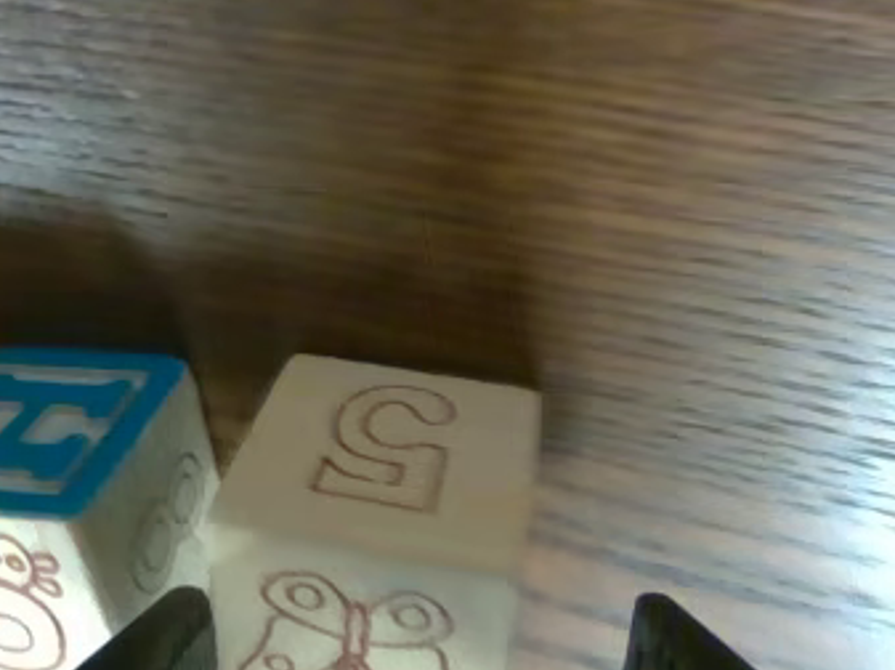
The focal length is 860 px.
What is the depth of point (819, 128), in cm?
8.2
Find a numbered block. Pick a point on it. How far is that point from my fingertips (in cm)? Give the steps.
Where the fingertips would meet: at (412, 635), depth ≈ 9.5 cm
Numbered block: at (378, 493), depth ≈ 8.7 cm
Ahead = object depth − fingertip depth = 8.7 − 9.5 = -0.8 cm
Right of the fingertips ≈ -0.3 cm
Down from the fingertips ≈ -1.7 cm
Straight-line distance = √(ahead² + right² + down²) = √((-0.8)² + (-0.3)² + (-1.7)²) = 1.9 cm
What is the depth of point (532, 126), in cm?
8.7
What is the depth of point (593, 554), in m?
0.115
